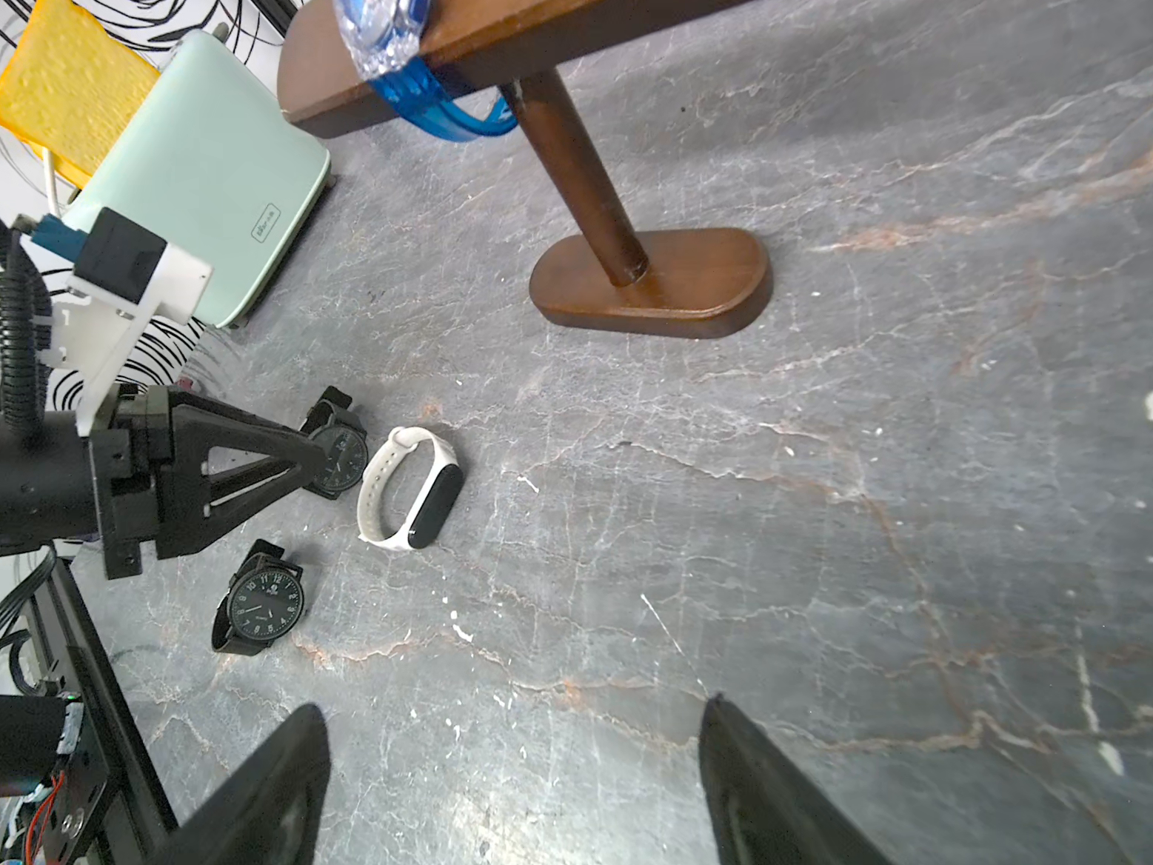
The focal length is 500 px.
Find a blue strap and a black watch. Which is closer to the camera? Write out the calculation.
Blue strap: at (409, 87), depth: about 15.7 cm
Black watch: at (261, 606), depth: about 28.9 cm
Compare the depths: 15.7 < 28.9
Closer to the camera: blue strap
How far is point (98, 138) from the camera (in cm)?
43.7
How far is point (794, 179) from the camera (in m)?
0.232
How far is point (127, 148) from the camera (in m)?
0.435
